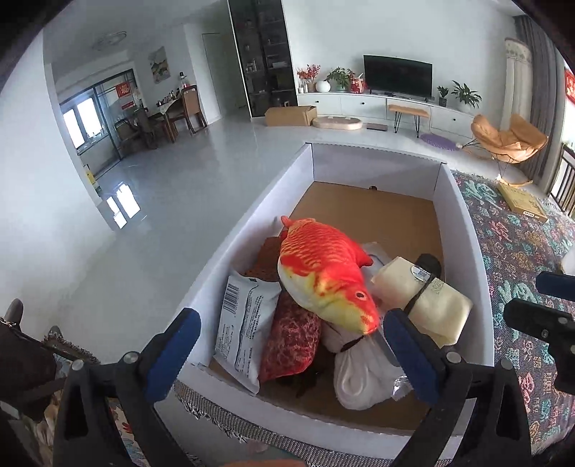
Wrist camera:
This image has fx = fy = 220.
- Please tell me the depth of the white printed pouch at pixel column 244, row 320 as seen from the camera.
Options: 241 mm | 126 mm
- 241 mm
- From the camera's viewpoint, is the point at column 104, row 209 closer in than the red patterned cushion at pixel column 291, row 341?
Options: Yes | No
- No
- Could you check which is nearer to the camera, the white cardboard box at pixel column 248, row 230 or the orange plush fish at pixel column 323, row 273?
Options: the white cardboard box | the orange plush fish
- the orange plush fish
